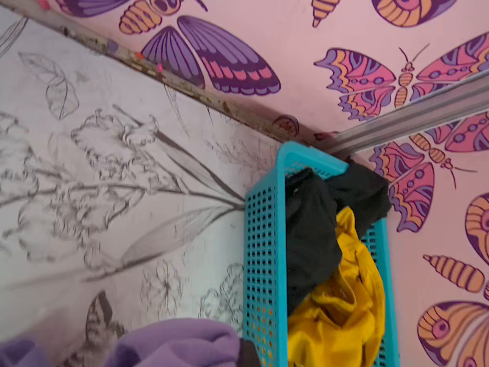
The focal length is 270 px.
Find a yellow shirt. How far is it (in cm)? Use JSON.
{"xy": [336, 324], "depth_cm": 35.8}
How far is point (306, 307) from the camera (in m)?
0.364
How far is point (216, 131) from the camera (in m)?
0.395
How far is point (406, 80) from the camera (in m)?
0.390
